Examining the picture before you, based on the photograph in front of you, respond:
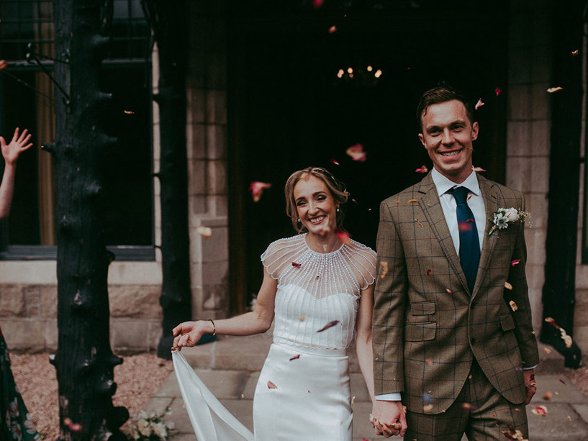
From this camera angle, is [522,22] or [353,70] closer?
[522,22]

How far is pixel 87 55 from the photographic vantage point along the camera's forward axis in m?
3.29

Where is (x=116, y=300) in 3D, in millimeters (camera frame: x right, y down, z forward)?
(-1923, 865, 5793)

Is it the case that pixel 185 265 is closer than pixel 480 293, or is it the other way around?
pixel 480 293

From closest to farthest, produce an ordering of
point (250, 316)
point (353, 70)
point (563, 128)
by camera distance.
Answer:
point (250, 316) → point (563, 128) → point (353, 70)

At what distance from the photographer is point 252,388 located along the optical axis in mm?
4731

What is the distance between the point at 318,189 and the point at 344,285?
1.56 feet

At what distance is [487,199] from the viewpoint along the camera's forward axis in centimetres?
227

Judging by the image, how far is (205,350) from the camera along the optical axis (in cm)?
535

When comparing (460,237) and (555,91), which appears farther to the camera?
(555,91)

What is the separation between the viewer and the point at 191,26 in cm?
557

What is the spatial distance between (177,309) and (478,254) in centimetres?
396

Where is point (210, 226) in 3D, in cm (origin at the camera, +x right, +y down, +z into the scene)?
(-88, 6, 565)

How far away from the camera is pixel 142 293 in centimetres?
577

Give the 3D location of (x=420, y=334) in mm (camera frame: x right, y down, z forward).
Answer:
(541, 485, 2248)

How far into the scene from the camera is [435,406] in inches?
87.1

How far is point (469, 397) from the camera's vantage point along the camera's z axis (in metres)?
2.22

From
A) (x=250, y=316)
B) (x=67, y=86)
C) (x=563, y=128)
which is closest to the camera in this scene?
(x=250, y=316)

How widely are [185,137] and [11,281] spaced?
2.49m

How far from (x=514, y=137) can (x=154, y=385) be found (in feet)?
14.1

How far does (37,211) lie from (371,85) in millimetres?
4248

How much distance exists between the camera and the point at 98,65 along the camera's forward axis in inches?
130

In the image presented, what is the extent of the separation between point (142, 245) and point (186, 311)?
94 cm
